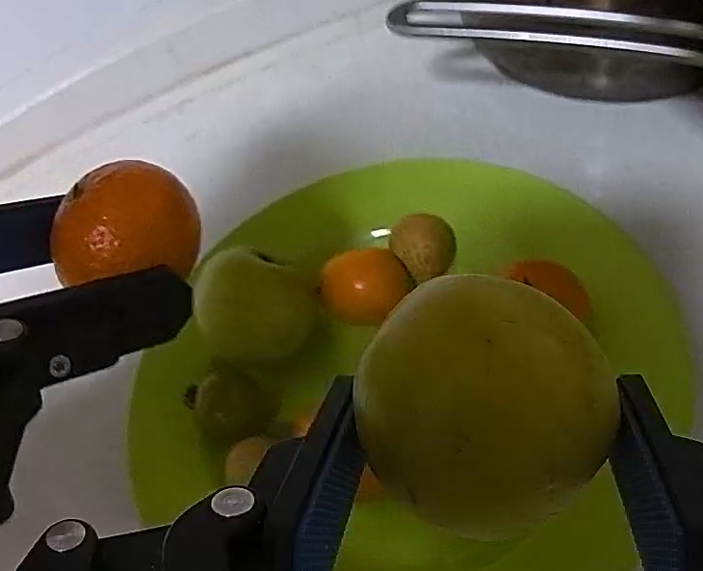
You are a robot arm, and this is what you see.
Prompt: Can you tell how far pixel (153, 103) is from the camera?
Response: 41.4 centimeters

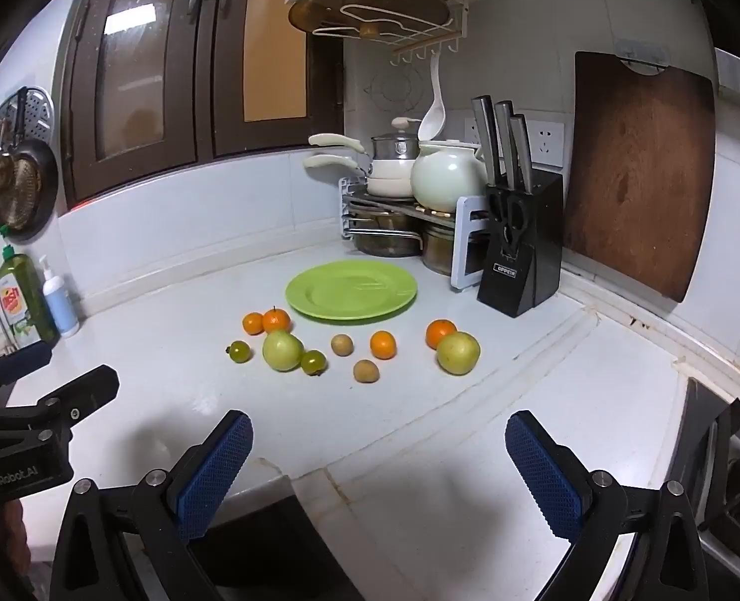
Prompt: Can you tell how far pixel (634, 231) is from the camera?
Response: 35.3 centimeters

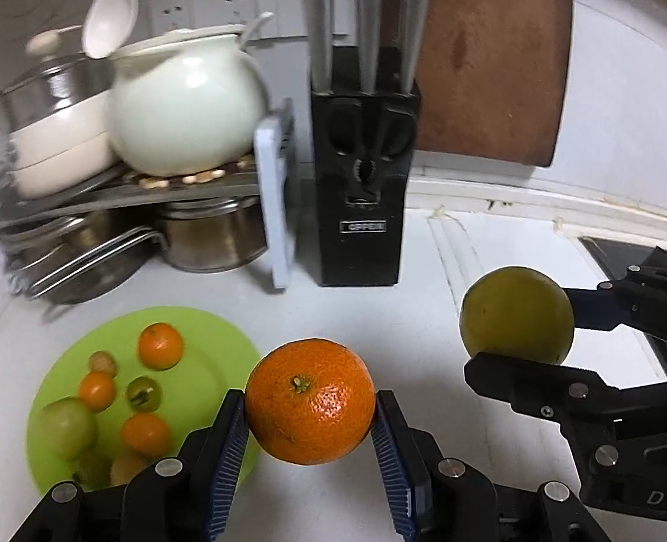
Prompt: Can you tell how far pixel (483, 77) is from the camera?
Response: 38.2 centimeters

